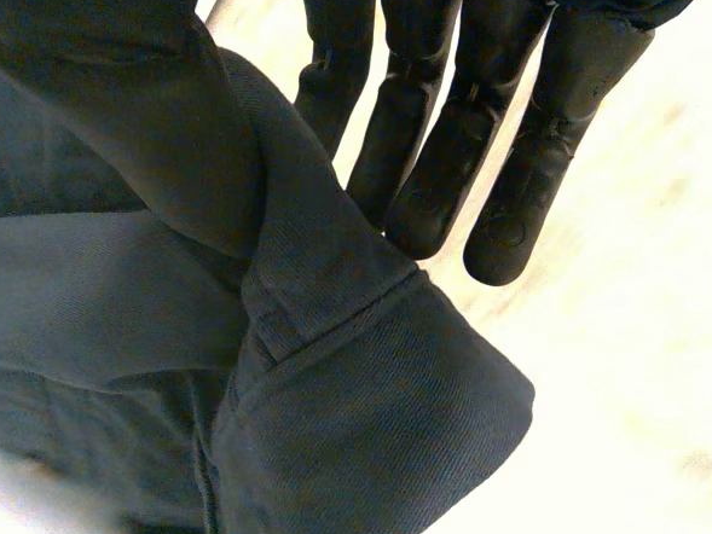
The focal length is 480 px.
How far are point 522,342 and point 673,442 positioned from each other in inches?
7.43

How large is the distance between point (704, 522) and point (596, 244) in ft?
1.045

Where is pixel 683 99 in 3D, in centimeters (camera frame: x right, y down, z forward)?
(36.5, -18.7, 53.2)

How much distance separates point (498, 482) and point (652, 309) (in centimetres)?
26.3

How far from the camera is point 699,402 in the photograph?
1.690 feet

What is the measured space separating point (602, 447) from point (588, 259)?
0.221 metres

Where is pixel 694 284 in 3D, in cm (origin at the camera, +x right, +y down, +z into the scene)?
(37.1, 1.9, 52.1)

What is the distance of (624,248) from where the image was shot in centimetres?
55.2

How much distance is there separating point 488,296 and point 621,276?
15.4 centimetres

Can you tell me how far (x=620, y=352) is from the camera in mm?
550

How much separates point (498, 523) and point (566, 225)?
13.57 inches

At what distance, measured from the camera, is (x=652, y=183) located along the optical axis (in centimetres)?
54.2

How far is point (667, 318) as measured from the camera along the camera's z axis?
0.531 metres

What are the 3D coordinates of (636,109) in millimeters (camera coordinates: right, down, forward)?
(325, -183, 552)

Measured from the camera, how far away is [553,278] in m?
0.585

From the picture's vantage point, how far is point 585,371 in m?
0.565

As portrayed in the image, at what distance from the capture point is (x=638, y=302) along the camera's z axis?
54.4 cm

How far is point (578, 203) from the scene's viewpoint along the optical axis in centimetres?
57.6
